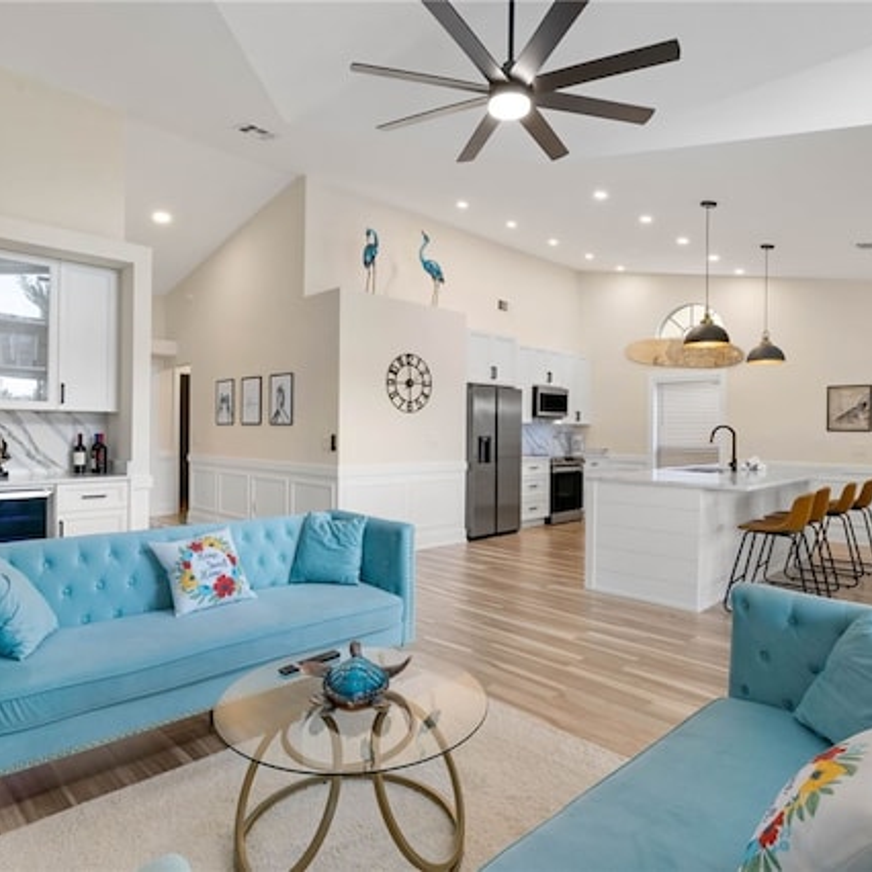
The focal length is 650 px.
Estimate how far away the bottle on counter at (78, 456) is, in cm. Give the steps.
Edge pixels: (79, 432), (78, 475)
Physical size ≈ 31.6 cm
Size in pixels = √((79 − 78)² + (475 − 432)²) = 43 px
Distance from the camera = focal length × physical size ÷ size in pixels = 650 × 31.6 ÷ 43 = 477.7 cm
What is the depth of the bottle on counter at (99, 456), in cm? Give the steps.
Edge pixels: (97, 432), (99, 474)
Physical size ≈ 32.2 cm
Size in pixels = √((99 − 97)² + (474 − 432)²) = 42 px
Distance from the camera = focal length × physical size ÷ size in pixels = 650 × 32.2 ÷ 42 = 498.3 cm
